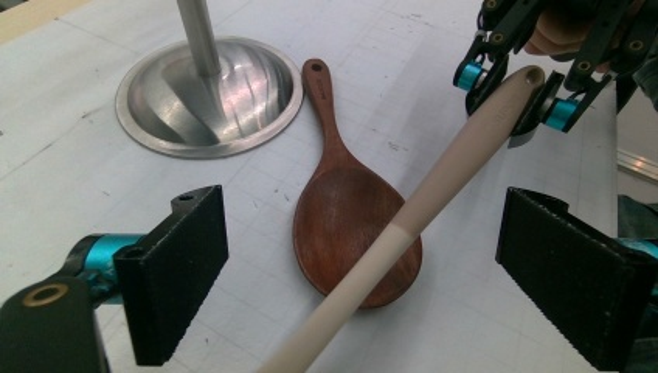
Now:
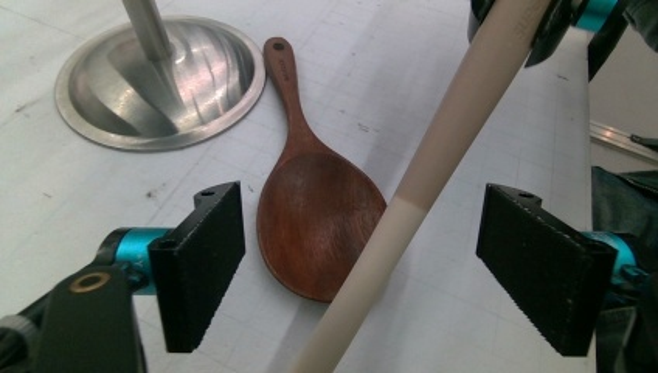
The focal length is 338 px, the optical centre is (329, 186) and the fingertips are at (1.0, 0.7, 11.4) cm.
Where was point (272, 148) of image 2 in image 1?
[308, 161]
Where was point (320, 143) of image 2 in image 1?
[353, 159]
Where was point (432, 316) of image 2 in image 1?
[455, 328]
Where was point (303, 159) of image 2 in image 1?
[337, 173]
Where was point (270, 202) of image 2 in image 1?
[306, 211]
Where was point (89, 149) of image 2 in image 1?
[142, 154]
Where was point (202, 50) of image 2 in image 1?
[243, 68]
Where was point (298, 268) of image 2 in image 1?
[330, 273]
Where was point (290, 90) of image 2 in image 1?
[327, 108]
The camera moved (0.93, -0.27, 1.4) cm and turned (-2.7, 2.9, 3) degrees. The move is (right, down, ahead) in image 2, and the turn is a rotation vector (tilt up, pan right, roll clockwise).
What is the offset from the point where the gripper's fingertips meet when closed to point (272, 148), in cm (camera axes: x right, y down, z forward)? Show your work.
Same point in image 1: (308, 161)
Lens distortion: small
Corrected for the turn = (308, 161) rotated by (2.7, -2.9, -3) degrees = (289, 146)
Disparity in x = 289 - 272 = 17 px
Pixels from centre = 289 - 329 = -40 px
Depth = (focal length · move right - pixels from centre · move ahead) / disparity = (338 · 0.93 - (-40) · 1.4) / 17 = (314.34 - (-56)) / 17 = 370.34 / 17 = 21.8 cm
Right of the camera = (x - centre x) · depth / focal length = (272 - 329) · 21.8 / 338 = -3.7 cm
Down from the camera = (y - centre y) · depth / focal length = (148 - 186) · 21.8 / 338 = -2.5 cm
From the fingertips = (right, down, depth) - fingertips = (-3.7, -2.5, 21.8) - (1.0, 0.7, 11.4) = (-4.7, -3.2, 10.4) cm
Between the fingers? no
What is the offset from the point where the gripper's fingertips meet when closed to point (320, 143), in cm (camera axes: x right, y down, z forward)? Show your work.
Same point in image 1: (353, 159)
Lens distortion: small
Corrected for the turn = (353, 159) rotated by (2.7, -2.9, -3) degrees = (334, 142)
Disparity in x = 334 - 320 = 14 px
Pixels from centre = 334 - 329 = 5 px
Depth = (focal length · move right - pixels from centre · move ahead) / disparity = (338 · 0.93 - 5 · 1.4) / 14 = (314.34 - 7) / 14 = 307.34 / 14 = 22.0 cm
Right of the camera = (x - centre x) · depth / focal length = (320 - 329) · 22.0 / 338 = -0.6 cm
Down from the camera = (y - centre y) · depth / focal length = (143 - 186) · 22.0 / 338 = -2.8 cm
From the fingertips = (right, down, depth) - fingertips = (-0.6, -2.8, 22.0) - (1.0, 0.7, 11.4) = (-1.6, -3.5, 10.6) cm
Between the fingers? no
